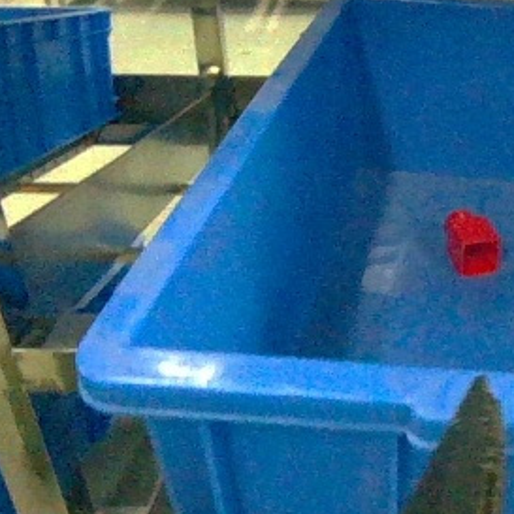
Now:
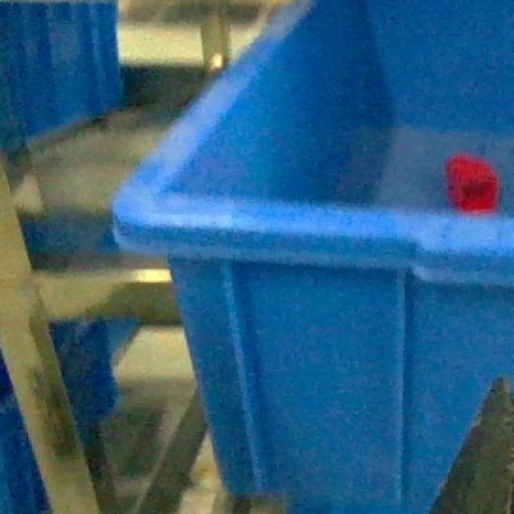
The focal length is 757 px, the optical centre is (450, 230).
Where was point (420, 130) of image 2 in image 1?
[419, 176]
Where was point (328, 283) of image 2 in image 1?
[315, 446]
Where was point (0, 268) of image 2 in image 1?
out of view
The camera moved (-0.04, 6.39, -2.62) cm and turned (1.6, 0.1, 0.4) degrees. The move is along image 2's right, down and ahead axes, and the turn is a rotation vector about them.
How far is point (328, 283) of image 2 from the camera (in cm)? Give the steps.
Match in image 1: (315, 446)
Lens distortion: small
Corrected for the turn = (315, 446) rotated by (-1.6, -0.1, -0.4) degrees = (314, 470)
Disparity in y = 470 - 283 = 187 px
Pixels from centre = 470 - 230 = 240 px
Depth = (focal length · move down - pixels from centre · move ahead) / disparity = (757 · 6.39 - 240 · (-2.62)) / 187 = (4837.23 - (-628.8)) / 187 = 5466.03 / 187 = 29.2 cm
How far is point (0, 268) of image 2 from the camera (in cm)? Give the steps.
Match in image 1: out of view, so can't triangulate
Depth ≈ 52.8 cm
